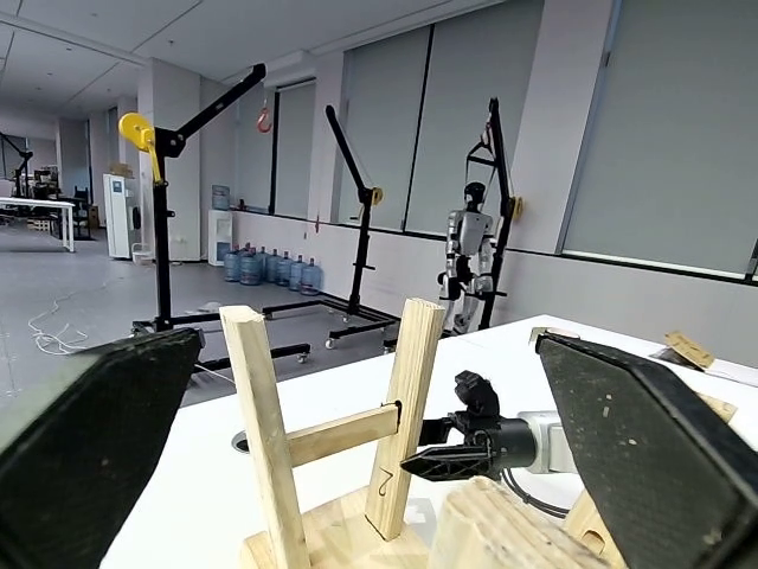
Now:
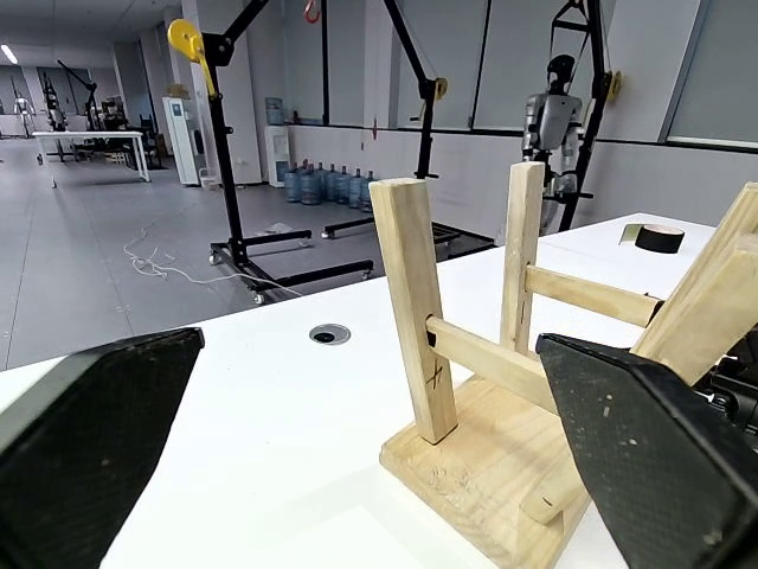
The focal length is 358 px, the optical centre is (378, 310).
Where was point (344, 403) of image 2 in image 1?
[258, 525]
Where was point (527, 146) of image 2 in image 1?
[450, 251]
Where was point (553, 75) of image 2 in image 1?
[469, 196]
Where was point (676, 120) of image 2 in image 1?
[568, 237]
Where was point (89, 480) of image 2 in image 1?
on the gripper
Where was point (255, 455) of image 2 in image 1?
out of view
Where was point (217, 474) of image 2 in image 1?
out of view
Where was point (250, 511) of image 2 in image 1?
out of view
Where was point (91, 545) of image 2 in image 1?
on the gripper
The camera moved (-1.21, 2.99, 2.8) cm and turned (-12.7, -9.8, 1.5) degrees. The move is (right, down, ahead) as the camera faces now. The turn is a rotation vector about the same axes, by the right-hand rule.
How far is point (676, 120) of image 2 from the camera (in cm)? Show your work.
In image 1: (568, 237)
Lens distortion: small
Corrected for the turn = (568, 237) rotated by (12.7, 9.8, -1.5) degrees = (673, 126)
Shift in y = 126 - 120 = 6 px, too small to triangulate
Depth by eye: about 194.4 cm
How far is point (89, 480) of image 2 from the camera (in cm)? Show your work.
In image 1: it moves with the camera, so can't triangulate
Depth by eye: about 5.9 cm
